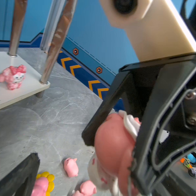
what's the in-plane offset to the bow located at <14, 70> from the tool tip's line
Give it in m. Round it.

left 0.19 meters; up 0.02 meters

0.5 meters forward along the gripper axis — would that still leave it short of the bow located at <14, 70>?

no

